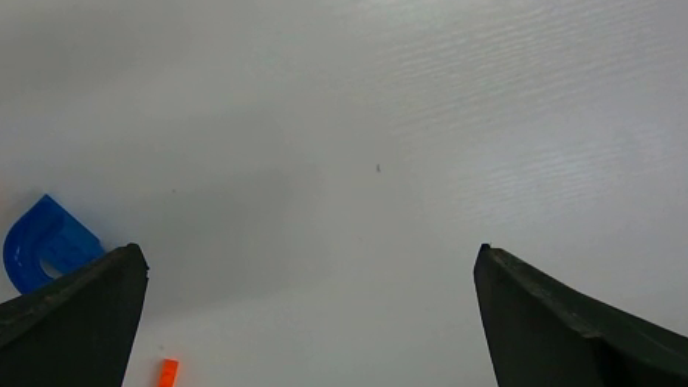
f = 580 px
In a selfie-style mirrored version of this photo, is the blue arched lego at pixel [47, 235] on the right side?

Yes

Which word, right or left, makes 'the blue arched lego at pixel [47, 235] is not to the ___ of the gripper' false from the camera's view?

Left

